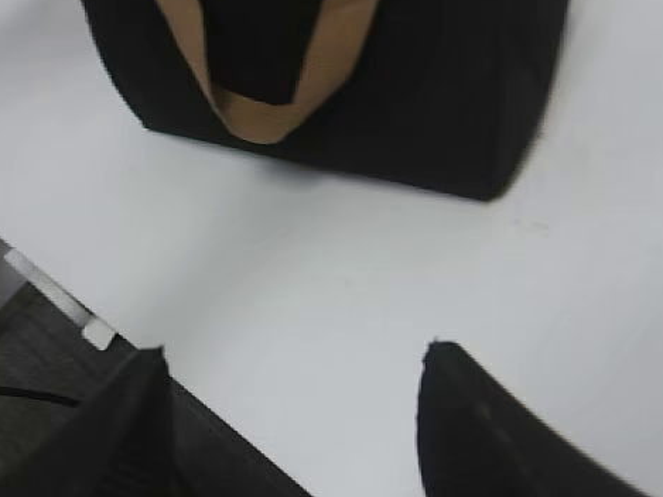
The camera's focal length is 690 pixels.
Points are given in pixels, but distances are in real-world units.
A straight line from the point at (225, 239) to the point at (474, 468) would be 32 cm long.
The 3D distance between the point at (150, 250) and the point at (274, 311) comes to 9 cm.
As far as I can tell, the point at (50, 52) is 51 cm from the camera.
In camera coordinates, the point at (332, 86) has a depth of 34 cm.
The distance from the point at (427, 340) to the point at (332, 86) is 13 cm.
